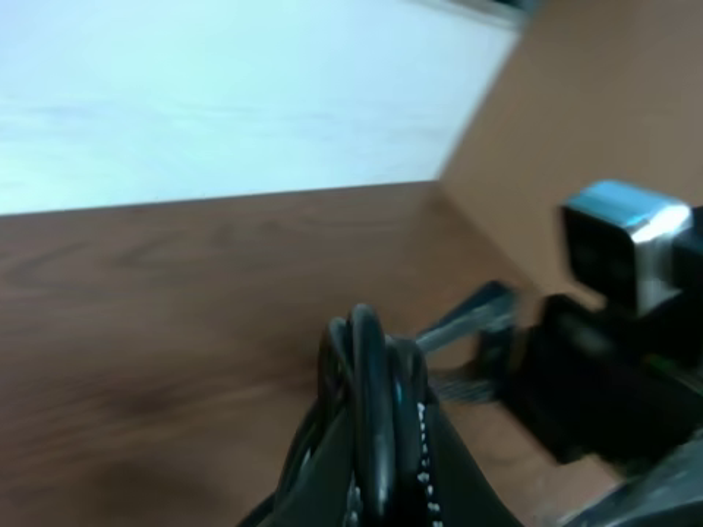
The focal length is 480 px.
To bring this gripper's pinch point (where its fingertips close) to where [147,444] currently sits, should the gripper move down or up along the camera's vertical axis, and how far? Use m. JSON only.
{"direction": "down", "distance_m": 0.139}

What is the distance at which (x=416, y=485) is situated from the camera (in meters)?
0.076

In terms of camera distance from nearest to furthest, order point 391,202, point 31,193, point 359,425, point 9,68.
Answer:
1. point 359,425
2. point 9,68
3. point 31,193
4. point 391,202

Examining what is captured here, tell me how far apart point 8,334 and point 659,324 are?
57.0 centimetres

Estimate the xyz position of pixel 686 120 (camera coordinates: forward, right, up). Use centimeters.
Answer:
(70.5, 53.3, 22.8)

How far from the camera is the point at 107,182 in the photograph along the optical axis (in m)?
0.651

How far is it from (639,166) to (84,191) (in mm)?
849

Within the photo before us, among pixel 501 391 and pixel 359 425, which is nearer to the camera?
pixel 359 425

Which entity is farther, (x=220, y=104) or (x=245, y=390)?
(x=220, y=104)

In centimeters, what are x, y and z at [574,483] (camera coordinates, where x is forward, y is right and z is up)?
(60.8, 30.0, -29.6)

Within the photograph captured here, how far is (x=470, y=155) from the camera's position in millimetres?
1022

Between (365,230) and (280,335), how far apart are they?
0.992 feet

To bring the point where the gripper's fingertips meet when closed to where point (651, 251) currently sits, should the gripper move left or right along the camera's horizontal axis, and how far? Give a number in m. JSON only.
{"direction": "right", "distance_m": 0.095}

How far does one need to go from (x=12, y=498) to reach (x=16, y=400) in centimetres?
9.0

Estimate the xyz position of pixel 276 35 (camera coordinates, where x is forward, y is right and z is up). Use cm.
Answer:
(63.2, -9.7, 29.8)

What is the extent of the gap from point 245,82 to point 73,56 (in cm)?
19.9

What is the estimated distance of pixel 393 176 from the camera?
99.4 cm

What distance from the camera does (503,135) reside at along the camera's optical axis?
37.69 inches

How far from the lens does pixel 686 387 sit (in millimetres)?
165

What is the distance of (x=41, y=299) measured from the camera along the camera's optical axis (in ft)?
1.791

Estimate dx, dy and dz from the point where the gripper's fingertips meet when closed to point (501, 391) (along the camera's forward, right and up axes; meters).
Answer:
(0.146, 0.070, -0.033)

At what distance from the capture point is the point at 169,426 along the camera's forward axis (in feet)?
1.613

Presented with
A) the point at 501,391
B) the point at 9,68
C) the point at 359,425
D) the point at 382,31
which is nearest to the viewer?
the point at 359,425

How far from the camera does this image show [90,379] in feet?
1.639

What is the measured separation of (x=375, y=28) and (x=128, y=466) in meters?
0.641

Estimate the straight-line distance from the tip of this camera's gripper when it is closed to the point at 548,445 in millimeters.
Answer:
152

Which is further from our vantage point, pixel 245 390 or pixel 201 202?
pixel 201 202
